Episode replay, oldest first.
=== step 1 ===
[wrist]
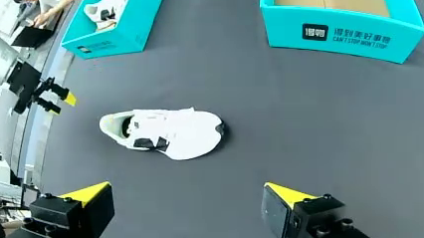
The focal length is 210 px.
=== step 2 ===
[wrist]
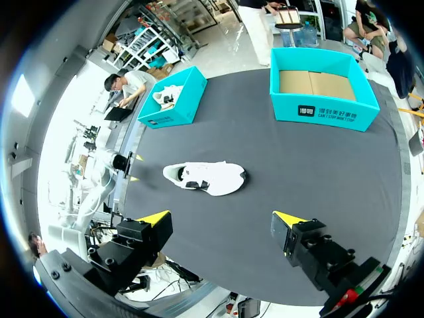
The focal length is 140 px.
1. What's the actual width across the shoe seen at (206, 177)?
approx. 4.1 in
